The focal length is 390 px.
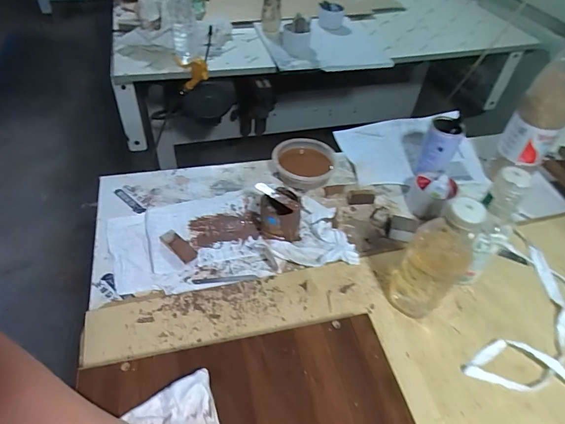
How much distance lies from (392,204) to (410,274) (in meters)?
0.279

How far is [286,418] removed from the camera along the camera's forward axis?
0.421 meters

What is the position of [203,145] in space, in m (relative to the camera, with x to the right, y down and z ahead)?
(-0.336, -0.285, 1.649)

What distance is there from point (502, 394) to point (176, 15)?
1.023 metres

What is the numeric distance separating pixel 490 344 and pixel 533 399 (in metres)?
0.076

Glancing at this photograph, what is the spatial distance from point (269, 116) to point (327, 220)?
1.035 metres

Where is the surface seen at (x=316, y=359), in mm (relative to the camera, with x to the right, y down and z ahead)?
(41, 175, 458)

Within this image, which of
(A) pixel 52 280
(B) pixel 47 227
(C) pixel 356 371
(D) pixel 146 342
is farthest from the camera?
(B) pixel 47 227

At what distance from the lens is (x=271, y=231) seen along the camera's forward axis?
0.617 meters

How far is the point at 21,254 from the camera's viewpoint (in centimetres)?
165.0

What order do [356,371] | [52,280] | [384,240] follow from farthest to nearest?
[52,280] > [384,240] > [356,371]

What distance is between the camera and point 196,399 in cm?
39.5

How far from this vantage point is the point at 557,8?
3.868ft

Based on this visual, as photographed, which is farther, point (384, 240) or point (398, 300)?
point (384, 240)

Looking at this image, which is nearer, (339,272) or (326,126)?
(339,272)

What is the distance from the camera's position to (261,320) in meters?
0.540

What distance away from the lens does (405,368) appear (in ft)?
1.658

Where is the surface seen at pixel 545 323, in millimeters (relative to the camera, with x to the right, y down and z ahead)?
(386, 164, 568)

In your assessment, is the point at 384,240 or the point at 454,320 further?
the point at 384,240

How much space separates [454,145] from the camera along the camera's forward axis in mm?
730

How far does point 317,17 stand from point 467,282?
1.026m

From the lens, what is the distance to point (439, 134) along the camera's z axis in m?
0.723

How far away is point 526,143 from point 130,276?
73.4 cm
